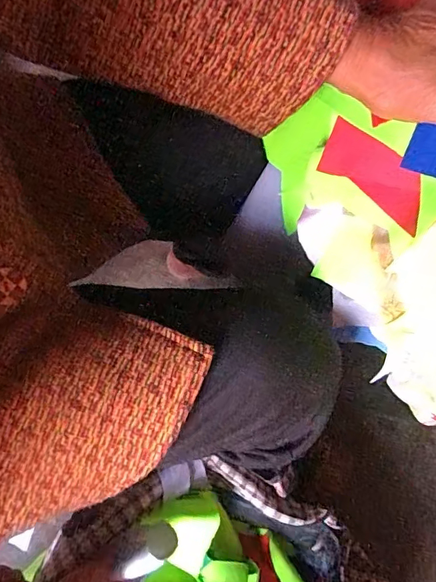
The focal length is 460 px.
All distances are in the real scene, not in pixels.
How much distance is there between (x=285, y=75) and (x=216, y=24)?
0.052 meters

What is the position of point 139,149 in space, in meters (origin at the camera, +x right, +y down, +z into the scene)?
(-0.066, -0.119, 0.390)

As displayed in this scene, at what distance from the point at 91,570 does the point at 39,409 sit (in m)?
0.244

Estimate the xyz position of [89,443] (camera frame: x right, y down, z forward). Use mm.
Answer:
(-80, 95, 288)

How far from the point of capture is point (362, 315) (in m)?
0.334

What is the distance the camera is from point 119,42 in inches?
10.81

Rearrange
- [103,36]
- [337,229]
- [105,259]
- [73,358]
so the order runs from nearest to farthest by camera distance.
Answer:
[103,36] → [73,358] → [337,229] → [105,259]

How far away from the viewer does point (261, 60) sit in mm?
281

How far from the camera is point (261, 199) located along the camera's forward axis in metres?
0.394

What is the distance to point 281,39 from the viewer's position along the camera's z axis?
273 mm

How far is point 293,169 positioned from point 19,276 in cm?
21.9

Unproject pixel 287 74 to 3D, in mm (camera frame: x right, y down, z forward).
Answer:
(43, -133, 286)

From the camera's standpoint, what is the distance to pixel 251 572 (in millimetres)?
580

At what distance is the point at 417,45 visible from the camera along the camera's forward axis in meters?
0.277

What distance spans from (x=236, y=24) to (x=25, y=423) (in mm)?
268

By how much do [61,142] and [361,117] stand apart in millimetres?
237

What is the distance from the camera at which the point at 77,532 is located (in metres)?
0.468

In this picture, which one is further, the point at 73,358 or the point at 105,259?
the point at 105,259

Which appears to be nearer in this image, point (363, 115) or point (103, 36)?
point (103, 36)

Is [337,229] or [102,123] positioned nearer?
[337,229]

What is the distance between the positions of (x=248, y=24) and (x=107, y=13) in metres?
0.080

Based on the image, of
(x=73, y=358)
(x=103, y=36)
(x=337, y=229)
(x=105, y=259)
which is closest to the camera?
(x=103, y=36)

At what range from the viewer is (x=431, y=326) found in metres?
0.313
